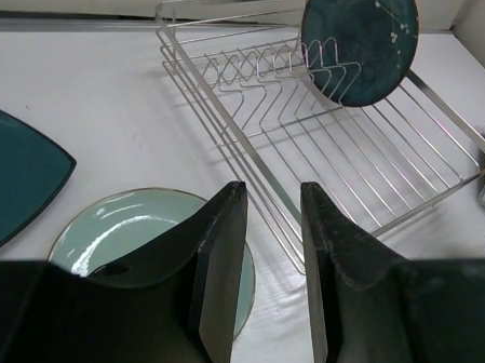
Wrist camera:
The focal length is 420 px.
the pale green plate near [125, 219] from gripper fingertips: 35.1 centimetres
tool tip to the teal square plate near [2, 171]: 40.4 centimetres
